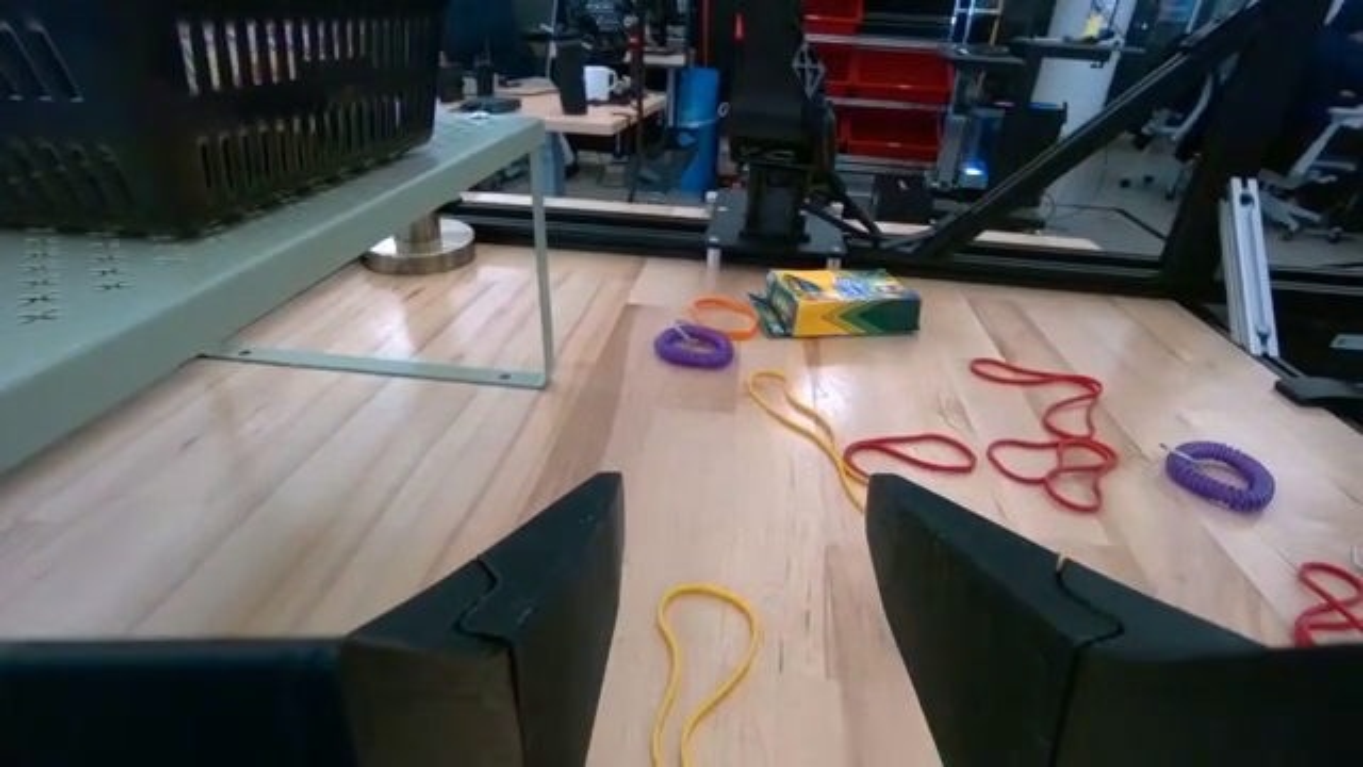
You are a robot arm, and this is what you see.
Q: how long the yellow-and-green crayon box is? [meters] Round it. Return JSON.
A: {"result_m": 0.11}
